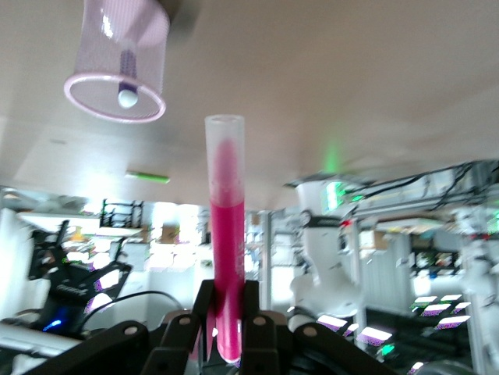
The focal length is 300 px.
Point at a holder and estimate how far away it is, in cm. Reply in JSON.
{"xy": [144, 48], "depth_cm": 28.7}
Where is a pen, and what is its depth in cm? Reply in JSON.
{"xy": [226, 258], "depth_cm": 13.6}
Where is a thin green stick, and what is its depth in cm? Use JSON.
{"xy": [147, 178], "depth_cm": 94.0}
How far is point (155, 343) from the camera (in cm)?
11.1
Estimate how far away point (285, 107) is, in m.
0.50
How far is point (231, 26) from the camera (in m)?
0.32
